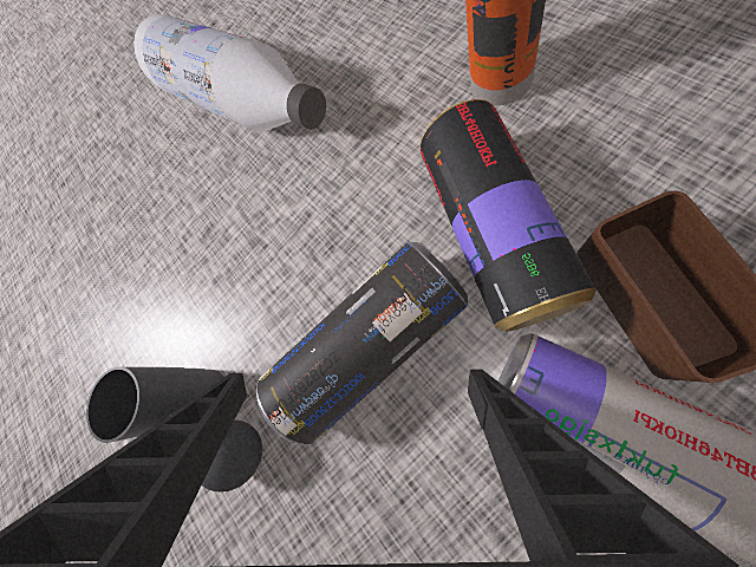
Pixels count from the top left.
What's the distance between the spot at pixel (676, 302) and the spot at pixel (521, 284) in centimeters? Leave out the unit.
9.7
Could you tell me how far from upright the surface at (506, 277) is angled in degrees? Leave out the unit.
59
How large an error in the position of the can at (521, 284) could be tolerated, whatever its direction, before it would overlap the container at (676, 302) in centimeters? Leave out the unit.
0.9
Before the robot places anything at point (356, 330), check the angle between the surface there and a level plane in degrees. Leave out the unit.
2
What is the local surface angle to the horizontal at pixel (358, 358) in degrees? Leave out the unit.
29
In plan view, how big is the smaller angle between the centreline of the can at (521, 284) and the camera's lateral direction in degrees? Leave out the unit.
72
